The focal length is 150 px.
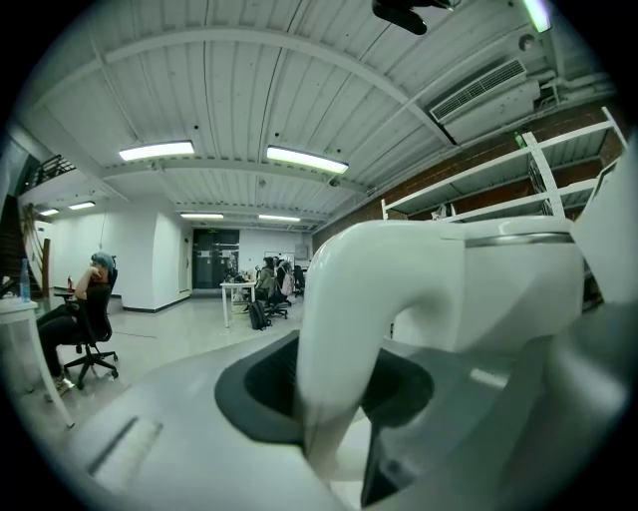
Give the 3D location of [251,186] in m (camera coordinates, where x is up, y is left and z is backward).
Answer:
(1.594, 1.560, -3.028)

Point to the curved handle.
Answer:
(339,328)

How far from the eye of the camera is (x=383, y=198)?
9.479 feet

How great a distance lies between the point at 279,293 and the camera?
2731mm

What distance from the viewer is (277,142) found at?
188.8 cm

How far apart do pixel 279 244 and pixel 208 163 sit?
3.07m

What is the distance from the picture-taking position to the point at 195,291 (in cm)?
401.2

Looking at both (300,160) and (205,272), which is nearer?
(300,160)

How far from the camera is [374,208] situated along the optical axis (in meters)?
3.16

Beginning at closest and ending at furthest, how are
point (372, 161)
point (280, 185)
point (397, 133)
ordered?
point (397, 133)
point (372, 161)
point (280, 185)

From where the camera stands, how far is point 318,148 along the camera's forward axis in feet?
6.78

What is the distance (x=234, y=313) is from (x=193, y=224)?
3.31 meters

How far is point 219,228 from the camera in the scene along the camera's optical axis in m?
4.21

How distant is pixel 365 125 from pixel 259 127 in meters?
1.42

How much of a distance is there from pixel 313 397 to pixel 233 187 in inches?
152.73

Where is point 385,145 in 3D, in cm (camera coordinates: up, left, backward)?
(176.3, -100.7, -195.0)

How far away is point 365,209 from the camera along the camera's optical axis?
341.8 centimetres

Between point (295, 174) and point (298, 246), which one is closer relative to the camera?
point (295, 174)
